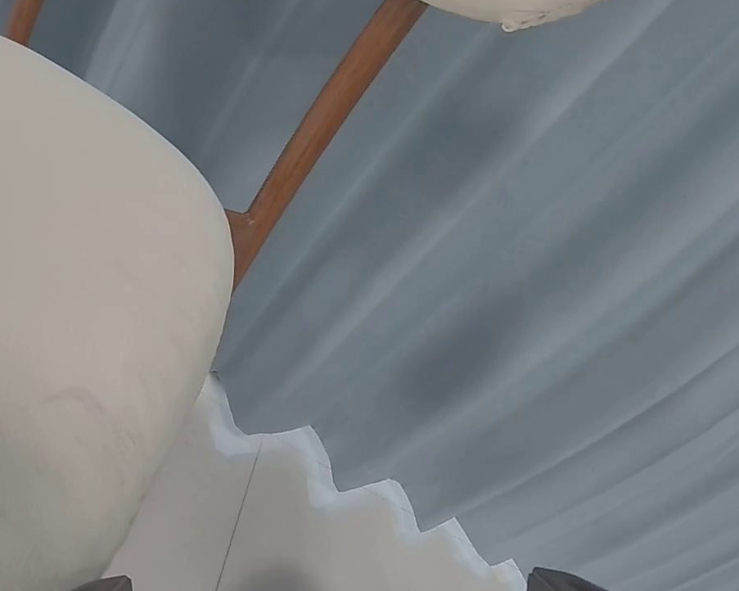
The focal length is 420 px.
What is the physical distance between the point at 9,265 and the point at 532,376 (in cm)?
69.7

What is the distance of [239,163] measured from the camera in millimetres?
466

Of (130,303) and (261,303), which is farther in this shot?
(261,303)

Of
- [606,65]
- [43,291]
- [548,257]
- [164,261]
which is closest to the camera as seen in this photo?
[43,291]

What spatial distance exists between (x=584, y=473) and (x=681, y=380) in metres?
0.28

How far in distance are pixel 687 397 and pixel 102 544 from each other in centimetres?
83.5

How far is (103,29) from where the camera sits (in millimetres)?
381

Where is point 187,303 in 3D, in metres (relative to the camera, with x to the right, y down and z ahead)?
(-0.076, 0.002, 0.168)

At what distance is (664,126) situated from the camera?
1.419ft

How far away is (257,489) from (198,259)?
51.3 centimetres

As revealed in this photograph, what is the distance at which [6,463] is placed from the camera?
0.240ft

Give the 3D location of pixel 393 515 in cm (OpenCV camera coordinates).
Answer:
(5.3, 41.6, 74.1)

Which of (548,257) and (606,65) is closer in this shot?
(606,65)

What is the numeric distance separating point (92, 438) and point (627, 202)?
558 millimetres

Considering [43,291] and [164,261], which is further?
[164,261]

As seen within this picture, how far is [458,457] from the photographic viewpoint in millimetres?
725

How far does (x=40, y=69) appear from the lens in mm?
226

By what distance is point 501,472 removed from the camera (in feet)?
2.22

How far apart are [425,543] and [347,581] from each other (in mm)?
223

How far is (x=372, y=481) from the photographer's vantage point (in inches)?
27.26

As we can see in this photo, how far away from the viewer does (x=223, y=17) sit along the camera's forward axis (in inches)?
15.56

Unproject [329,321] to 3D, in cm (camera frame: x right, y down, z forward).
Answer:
(-4.9, 3.1, 52.4)

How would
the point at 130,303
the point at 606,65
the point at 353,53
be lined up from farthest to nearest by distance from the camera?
1. the point at 606,65
2. the point at 353,53
3. the point at 130,303
